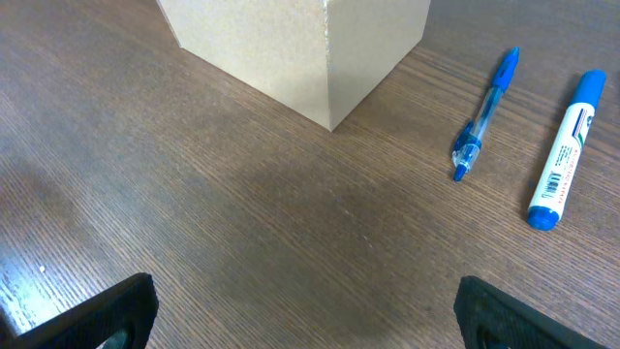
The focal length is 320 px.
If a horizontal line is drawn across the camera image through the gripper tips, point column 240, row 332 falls below it.
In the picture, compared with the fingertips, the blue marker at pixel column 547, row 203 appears higher.
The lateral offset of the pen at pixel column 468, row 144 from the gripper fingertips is 10.9 cm right.
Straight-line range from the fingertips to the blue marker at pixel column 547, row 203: 16.3 cm.
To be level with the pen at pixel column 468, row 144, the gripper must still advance 13.1 cm.
